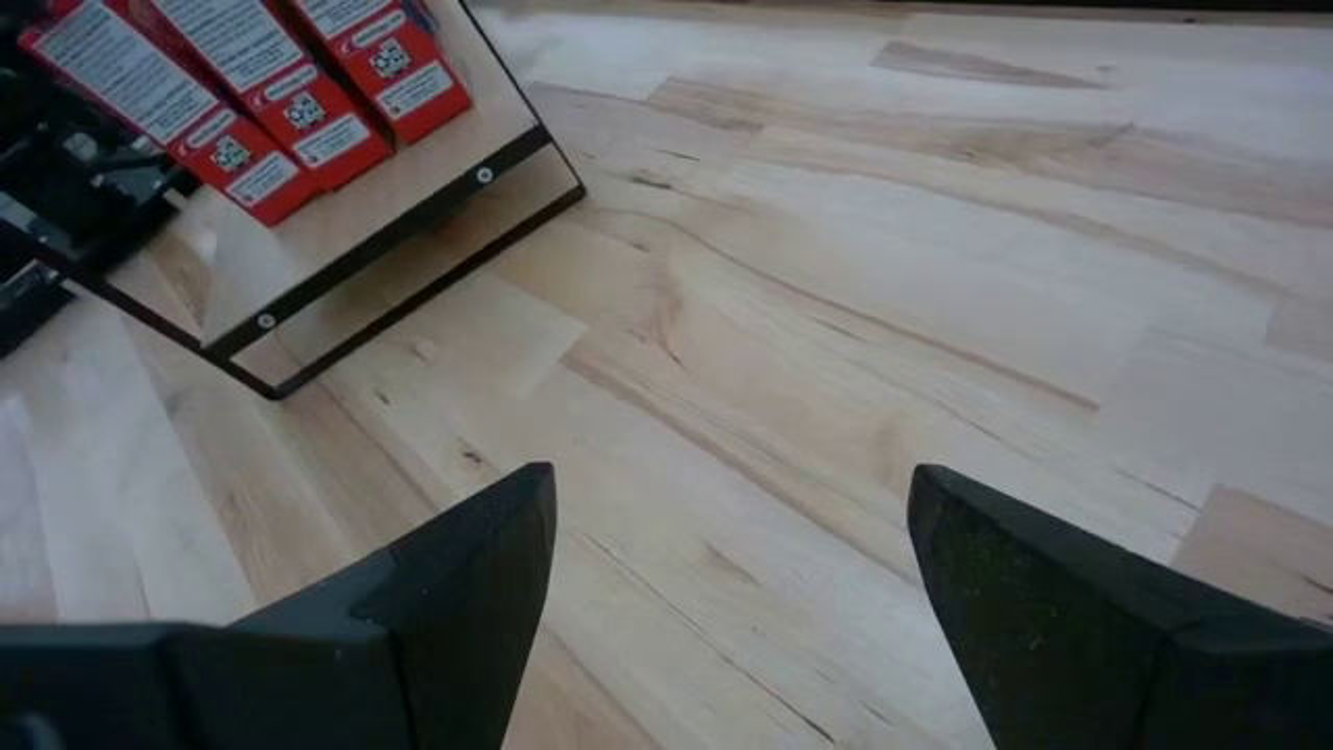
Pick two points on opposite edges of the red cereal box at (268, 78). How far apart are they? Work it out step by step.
True size ≈ 4.0 cm
Edges: (244, 101), (302, 48)
Size in the image = √((302 - 244)² + (101 - 48)²) = 79 px
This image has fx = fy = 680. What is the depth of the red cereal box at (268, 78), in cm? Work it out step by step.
Distance = focal length · true size / size in the image = 680 · 4.0 / 79 = 34.4 cm
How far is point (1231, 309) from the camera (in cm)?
19.7
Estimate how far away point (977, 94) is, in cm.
28.9
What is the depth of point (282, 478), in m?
0.330
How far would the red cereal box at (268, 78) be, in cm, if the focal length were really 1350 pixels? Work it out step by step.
Distance = focal length · true size / size in the image = 1350 · 4.0 / 79 = 68.4 cm
